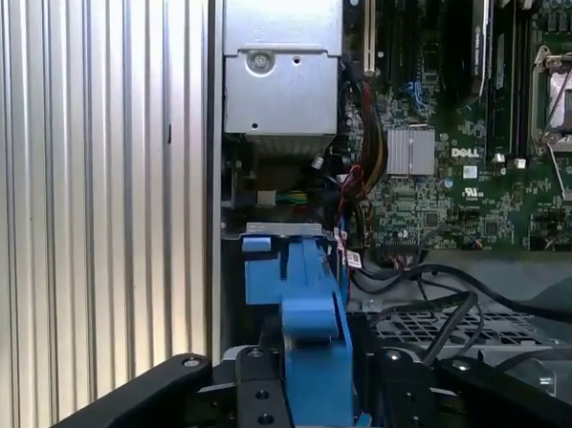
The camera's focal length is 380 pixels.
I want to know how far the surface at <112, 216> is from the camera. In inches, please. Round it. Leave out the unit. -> 15
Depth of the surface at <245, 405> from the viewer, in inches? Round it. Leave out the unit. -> 3
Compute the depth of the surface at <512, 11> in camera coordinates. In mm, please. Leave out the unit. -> 340
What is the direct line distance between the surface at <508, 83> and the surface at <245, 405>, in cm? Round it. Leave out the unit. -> 37
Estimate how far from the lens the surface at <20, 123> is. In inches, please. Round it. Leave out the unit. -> 14
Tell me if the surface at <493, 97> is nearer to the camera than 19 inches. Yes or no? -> yes
